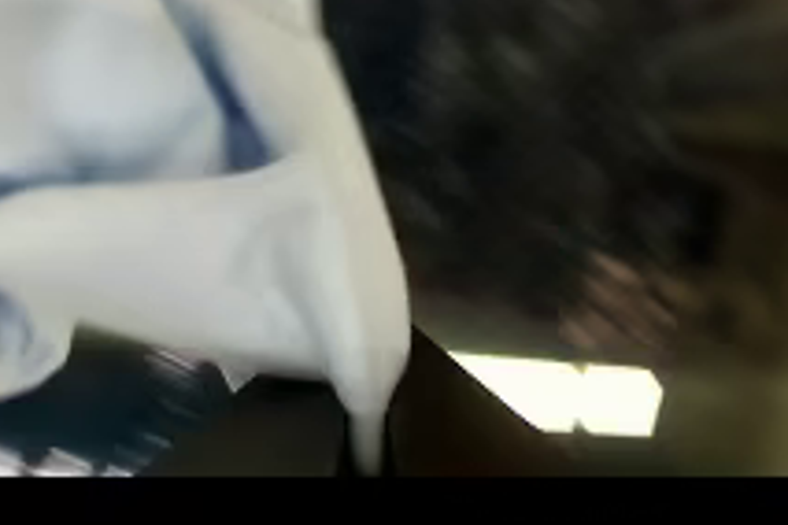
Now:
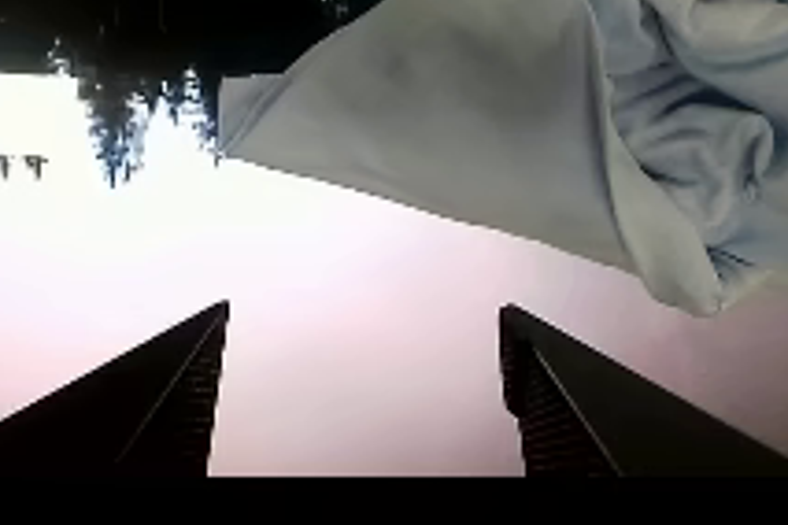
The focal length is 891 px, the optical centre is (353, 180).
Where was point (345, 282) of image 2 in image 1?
out of view
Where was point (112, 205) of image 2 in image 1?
out of view
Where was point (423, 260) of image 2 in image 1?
out of view
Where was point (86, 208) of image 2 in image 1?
out of view
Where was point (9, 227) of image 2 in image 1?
out of view
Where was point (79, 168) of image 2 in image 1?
out of view
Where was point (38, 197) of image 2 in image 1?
out of view
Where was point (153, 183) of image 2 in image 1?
out of view
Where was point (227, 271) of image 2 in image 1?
out of view
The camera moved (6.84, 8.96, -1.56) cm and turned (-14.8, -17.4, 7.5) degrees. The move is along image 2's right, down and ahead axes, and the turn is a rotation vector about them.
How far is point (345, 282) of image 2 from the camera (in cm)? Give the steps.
Match in image 1: out of view, so can't triangulate
Depth by eye ≈ 41.9 cm
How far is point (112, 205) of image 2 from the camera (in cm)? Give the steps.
Match in image 1: out of view, so can't triangulate
Depth by eye ≈ 38.2 cm
